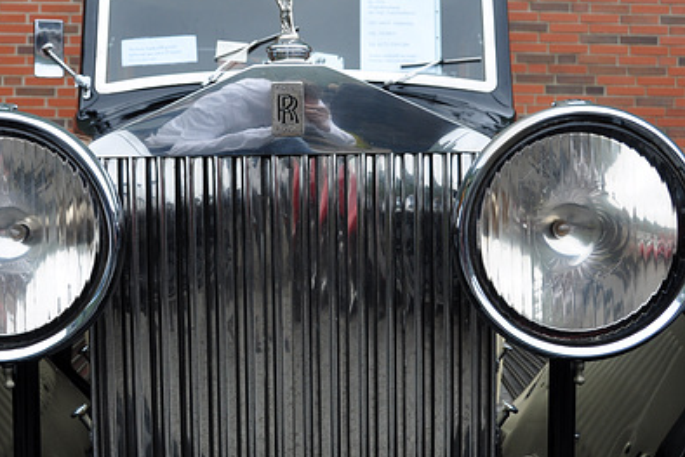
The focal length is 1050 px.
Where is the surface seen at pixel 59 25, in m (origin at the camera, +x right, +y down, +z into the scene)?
(-0.73, -0.52, 2.66)

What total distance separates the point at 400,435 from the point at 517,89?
4991 mm

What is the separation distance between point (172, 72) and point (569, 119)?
5.14 ft

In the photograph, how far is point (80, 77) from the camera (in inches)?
109

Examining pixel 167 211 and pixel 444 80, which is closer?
pixel 167 211

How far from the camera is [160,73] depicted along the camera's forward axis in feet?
9.52

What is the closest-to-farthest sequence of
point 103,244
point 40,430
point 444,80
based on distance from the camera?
1. point 103,244
2. point 40,430
3. point 444,80

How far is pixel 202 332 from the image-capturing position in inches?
67.2

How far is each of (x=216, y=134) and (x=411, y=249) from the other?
0.37 metres

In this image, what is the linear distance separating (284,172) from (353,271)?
197mm

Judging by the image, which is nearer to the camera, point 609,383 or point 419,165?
point 419,165

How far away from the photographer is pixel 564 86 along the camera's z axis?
21.4ft

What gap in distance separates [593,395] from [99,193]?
106 centimetres

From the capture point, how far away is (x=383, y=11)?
3.02 metres

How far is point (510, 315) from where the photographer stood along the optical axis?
1.61 metres

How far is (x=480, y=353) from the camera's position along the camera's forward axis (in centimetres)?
176

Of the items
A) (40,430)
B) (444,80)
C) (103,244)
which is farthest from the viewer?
(444,80)

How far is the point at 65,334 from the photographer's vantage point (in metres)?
1.55

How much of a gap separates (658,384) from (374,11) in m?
1.47

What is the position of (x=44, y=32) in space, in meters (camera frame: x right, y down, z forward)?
(-0.76, -0.50, 2.64)

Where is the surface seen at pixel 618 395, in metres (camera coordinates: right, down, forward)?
(0.52, 0.31, 2.01)

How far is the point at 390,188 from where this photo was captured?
170 cm

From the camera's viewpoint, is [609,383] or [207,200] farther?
[609,383]
